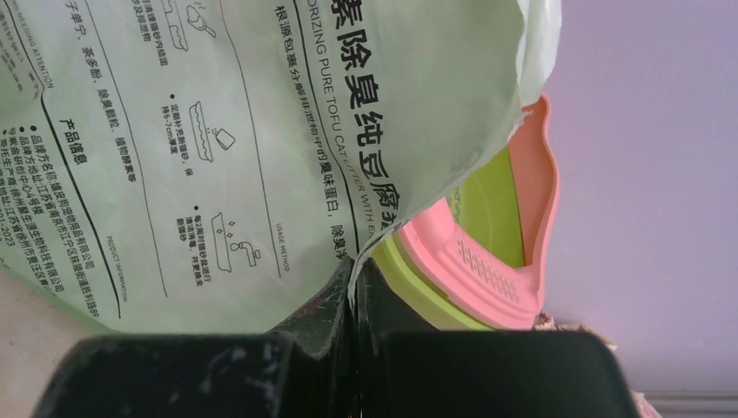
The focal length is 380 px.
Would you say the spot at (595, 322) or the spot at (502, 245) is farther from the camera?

The spot at (595, 322)

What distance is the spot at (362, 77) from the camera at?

14.1 cm

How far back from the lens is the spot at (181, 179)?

17.9 cm

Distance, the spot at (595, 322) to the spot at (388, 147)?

71.0 cm

